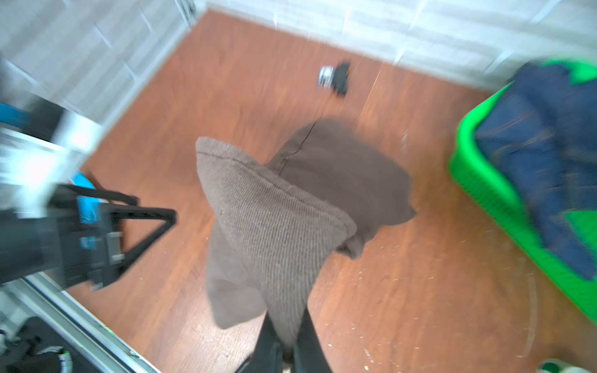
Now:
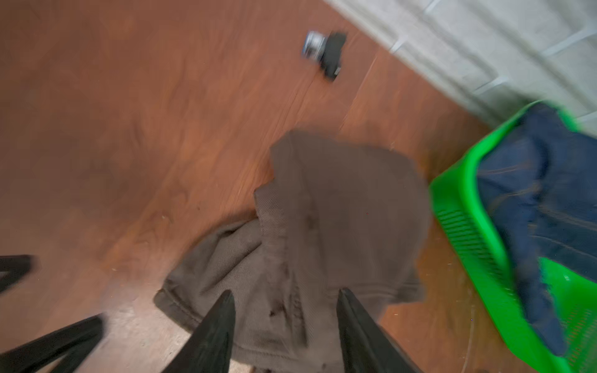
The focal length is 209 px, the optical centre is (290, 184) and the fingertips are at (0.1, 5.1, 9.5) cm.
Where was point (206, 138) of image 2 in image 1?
[256, 152]
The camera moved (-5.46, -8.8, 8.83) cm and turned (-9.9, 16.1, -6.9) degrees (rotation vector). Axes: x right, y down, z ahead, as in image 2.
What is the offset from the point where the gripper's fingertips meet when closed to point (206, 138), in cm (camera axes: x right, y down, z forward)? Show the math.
In image 1: (256, 152)
Lens distortion: small
Corrected for the turn = (256, 152) rotated by (9.9, -16.1, 6.9) degrees = (195, 100)
Parallax in y = 100 − 138 = -38 px
Pixels from centre = 100 − 184 = -84 px
Depth = (focal length × move down − pixels from centre × move ahead) / parallax = (209 × (-8.8) − (-84) × 8.83) / (-38) = (-1839.2 − (-741.72)) / (-38) = -1097.48 / (-38) = 28.9 cm
Right of the camera ≈ -11.7 cm
Down from the camera ≈ -5.9 cm
From the fingertips = (right, down, depth) − fingertips = (-11.7, -5.9, 28.9) − (0.1, 5.1, 9.5) = (-11.8, -11.0, 19.4) cm
Between the fingers? no
